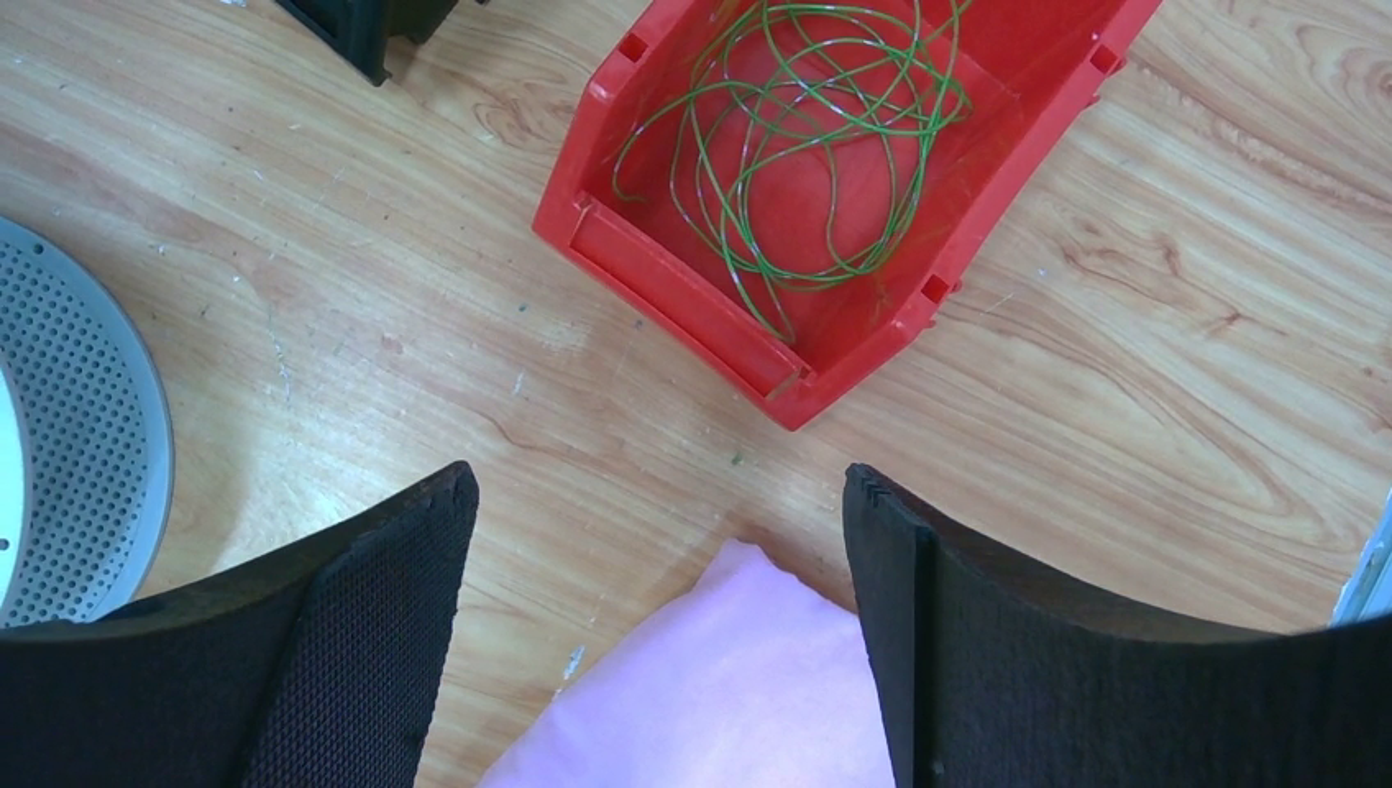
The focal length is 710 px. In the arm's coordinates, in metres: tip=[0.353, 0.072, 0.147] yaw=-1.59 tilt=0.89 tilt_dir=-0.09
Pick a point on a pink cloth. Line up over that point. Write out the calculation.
Pink cloth: pixel (728, 698)
Spot straight below the gripper: (645, 446)
Gap right in the picture ≈ 0.029 m
Gap up in the picture ≈ -0.088 m
Picture right, in the arm's axes = (cos(yaw), sin(yaw)) = (cos(-1.59), sin(-1.59)) = (-0.019, -1.000)
Picture up, in the arm's axes = (-sin(yaw), cos(yaw)) = (1.000, -0.019)
Move = gap right * picture right + gap up * picture up = 0.029 * (-0.019, -1.000) + (-0.088) * (1.000, -0.019) = (-0.089, -0.027) m
Goal = tip + move = (0.353, 0.072) + (-0.089, -0.027) = (0.264, 0.045) m
Distance to move = sqrt((-0.089)^2 + (-0.027)^2) = 0.093 m
Lined up to begin with (within 0.02 m)? 0.093 >= 0.02, so no
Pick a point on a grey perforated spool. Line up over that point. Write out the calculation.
Grey perforated spool: pixel (94, 411)
Spot straight below the gripper: (645, 446)
Gap right in the picture ≈ -0.204 m
Gap up in the picture ≈ 0.013 m
Picture right, in the arm's axes = (cos(yaw), sin(yaw)) = (cos(-1.59), sin(-1.59)) = (-0.019, -1.000)
Picture up, in the arm's axes = (-sin(yaw), cos(yaw)) = (1.000, -0.019)
Move = gap right * picture right + gap up * picture up = -0.204 * (-0.019, -1.000) + 0.013 * (1.000, -0.019) = (0.017, 0.204) m
Goal = tip + move = (0.353, 0.072) + (0.017, 0.204) = (0.370, 0.276) m
Distance to move = sqrt(0.017^2 + 0.204^2) = 0.205 m
Lined up to begin with (within 0.02 m)? 0.205 >= 0.02, so no
